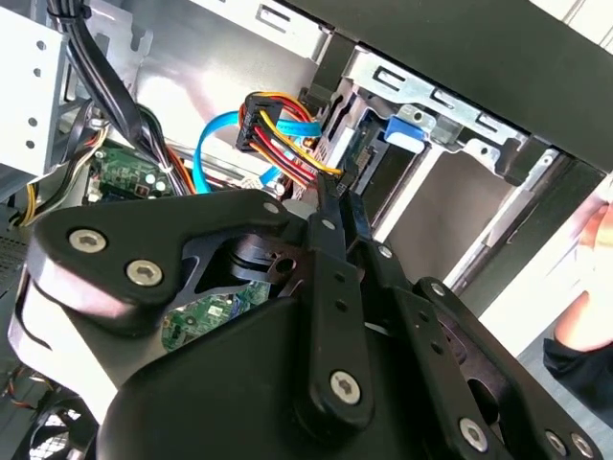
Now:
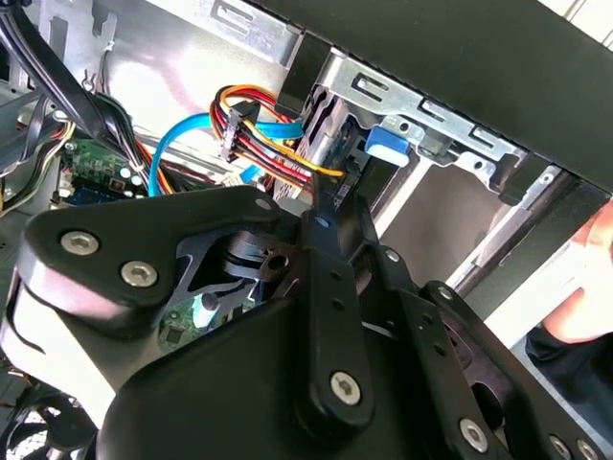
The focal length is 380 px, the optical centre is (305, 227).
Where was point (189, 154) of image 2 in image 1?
[208, 162]
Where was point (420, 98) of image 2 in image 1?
[433, 88]
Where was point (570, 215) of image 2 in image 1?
[569, 193]
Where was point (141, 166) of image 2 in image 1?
[169, 168]
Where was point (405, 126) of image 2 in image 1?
[419, 115]
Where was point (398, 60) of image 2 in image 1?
[414, 54]
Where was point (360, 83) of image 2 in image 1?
[380, 75]
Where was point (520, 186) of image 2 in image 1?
[523, 168]
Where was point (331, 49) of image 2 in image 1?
[356, 46]
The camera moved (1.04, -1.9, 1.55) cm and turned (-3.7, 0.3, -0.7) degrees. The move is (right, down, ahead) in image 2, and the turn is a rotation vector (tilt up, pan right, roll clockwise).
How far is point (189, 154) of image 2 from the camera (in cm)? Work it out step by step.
Match in image 1: (208, 162)
Lens distortion: small
With the camera's turn undone = (208, 162) rotated by (3.7, -0.3, 0.7) degrees = (206, 135)
Disparity in y = 135 - 154 = -19 px
Pixels from centre = 135 - 227 = -92 px
Depth = (focal length · move down - pixels from centre · move ahead) / disparity = (380 · (-1.9) - (-92) · 1.55) / (-19) = (-722 - (-142.6)) / (-19) = -579.4 / (-19) = 30.5 cm
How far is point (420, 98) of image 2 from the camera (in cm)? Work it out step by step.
Match in image 1: (433, 88)
Lens distortion: small
With the camera's turn undone = (433, 88) rotated by (3.7, -0.3, 0.7) degrees = (436, 61)
Disparity in y = 61 - 98 = -37 px
Pixels from centre = 61 - 227 = -166 px
Depth = (focal length · move down - pixels from centre · move ahead) / disparity = (380 · (-1.9) - (-166) · 1.55) / (-37) = (-722 - (-257.3)) / (-37) = -464.7 / (-37) = 12.6 cm
